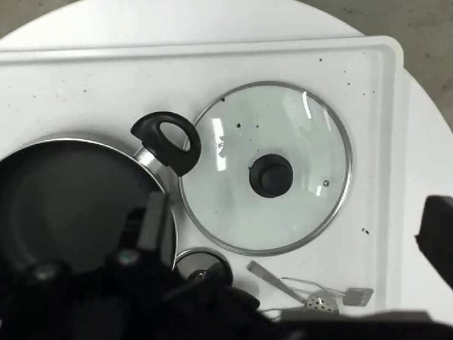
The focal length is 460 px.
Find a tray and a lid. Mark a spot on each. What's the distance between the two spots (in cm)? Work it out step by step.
Tray: pixel (146, 52), depth ≈ 59.7 cm
Lid: pixel (239, 182), depth ≈ 64.4 cm
Offset in the image plane ≈ 21.3 cm
Depth offset = 64.4 - 59.7 = 4.7 cm
Total distance = sqrt(offset in the image plane^2 + depth offset^2) = sqrt(21.3^2 + 4.7^2) = 21.8 cm
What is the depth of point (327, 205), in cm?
66.6
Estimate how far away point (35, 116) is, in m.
0.61
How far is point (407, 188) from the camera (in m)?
0.67
